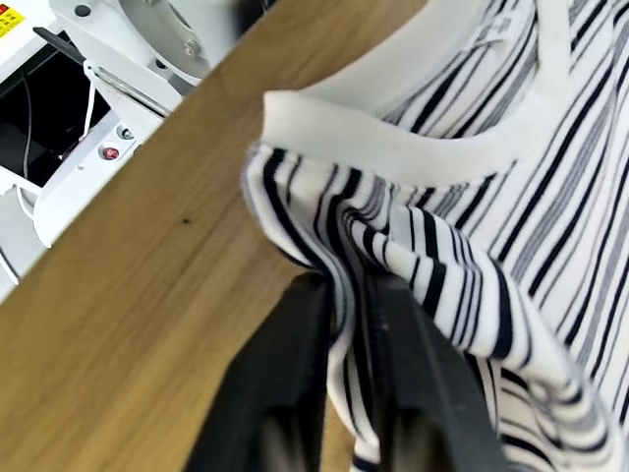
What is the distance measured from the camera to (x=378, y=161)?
3.86 inches

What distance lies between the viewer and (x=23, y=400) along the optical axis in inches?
3.09

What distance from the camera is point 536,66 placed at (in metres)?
0.129

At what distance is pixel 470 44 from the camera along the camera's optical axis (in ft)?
0.382

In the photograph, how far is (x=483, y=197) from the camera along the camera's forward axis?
114 mm

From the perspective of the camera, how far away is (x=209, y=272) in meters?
0.096

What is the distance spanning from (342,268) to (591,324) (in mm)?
111

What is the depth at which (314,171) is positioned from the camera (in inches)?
3.49

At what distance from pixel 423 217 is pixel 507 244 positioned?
0.126 ft

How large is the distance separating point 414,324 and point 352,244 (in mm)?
31

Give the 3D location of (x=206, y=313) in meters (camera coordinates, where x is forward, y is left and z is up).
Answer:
(0.096, 0.036, -0.020)

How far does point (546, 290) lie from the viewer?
0.385 feet

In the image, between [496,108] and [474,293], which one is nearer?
[474,293]

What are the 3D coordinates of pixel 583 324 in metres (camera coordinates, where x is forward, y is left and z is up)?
(0.120, -0.107, -0.029)

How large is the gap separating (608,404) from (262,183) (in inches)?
6.21

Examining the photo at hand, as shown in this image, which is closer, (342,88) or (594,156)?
(342,88)

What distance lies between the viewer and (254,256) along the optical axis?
9.5 cm

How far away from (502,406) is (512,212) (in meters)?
0.070

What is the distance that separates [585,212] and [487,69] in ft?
0.238

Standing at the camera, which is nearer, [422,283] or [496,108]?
[422,283]

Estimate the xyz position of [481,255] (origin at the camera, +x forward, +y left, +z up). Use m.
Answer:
(0.105, -0.057, -0.001)
